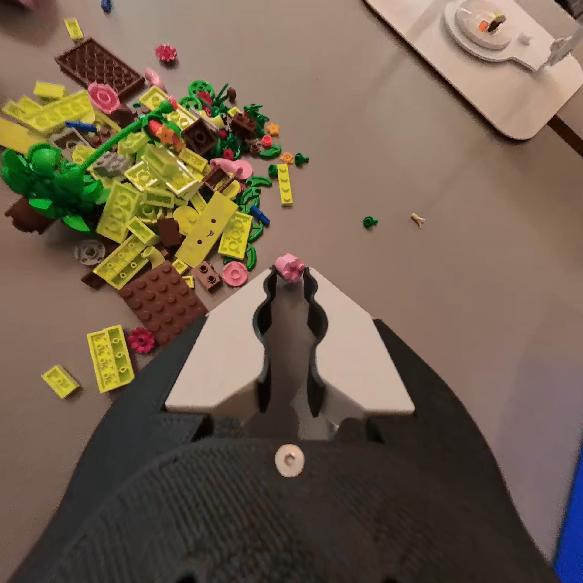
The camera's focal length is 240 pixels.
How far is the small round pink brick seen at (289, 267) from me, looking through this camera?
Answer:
about 14.9 centimetres
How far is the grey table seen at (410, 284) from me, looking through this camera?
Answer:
about 18.1 centimetres
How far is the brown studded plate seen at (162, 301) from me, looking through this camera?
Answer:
about 14.2 centimetres
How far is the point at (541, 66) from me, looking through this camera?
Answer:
about 24.2 centimetres
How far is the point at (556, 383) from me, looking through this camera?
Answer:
about 18.2 centimetres
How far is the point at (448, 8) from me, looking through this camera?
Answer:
about 24.7 centimetres
